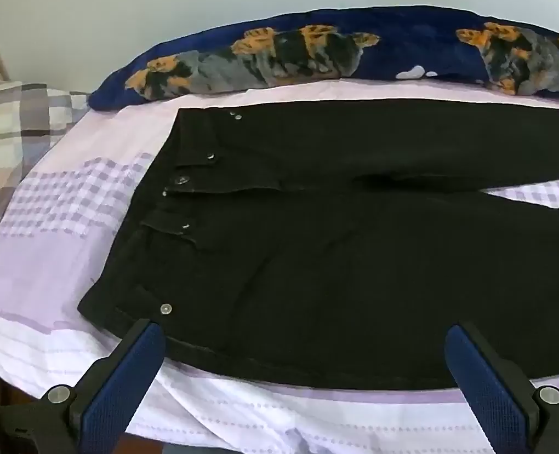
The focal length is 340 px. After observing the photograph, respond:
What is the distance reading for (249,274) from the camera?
292mm

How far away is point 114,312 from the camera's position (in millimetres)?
270

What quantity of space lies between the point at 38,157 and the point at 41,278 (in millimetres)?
325

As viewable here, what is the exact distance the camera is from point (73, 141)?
0.523 meters

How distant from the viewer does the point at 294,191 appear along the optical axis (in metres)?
0.346

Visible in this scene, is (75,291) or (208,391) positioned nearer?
(208,391)

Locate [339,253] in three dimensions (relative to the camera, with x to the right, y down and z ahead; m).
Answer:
(0.053, 0.024, 0.297)

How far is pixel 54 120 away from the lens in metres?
0.561

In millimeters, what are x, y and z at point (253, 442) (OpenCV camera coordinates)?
(-21, 154, 206)

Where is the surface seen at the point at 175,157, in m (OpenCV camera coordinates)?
(-0.135, -0.089, 0.415)

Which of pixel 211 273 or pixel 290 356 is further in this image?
pixel 211 273

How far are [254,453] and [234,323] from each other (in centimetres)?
10.5

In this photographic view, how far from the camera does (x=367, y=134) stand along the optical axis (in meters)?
0.410

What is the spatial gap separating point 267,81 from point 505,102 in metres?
0.417

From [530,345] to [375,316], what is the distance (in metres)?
0.140

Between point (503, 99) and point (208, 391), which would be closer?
point (208, 391)

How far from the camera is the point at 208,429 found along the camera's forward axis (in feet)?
0.706

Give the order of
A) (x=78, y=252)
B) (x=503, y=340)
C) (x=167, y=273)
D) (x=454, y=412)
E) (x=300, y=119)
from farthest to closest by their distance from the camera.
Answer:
(x=300, y=119) → (x=78, y=252) → (x=167, y=273) → (x=503, y=340) → (x=454, y=412)

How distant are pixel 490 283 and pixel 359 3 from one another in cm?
55.7

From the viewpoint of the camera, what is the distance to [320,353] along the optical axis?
24.1 cm

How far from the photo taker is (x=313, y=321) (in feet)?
0.848

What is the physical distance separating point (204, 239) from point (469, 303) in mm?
248

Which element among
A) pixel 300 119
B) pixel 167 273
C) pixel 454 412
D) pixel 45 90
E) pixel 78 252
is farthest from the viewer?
pixel 45 90
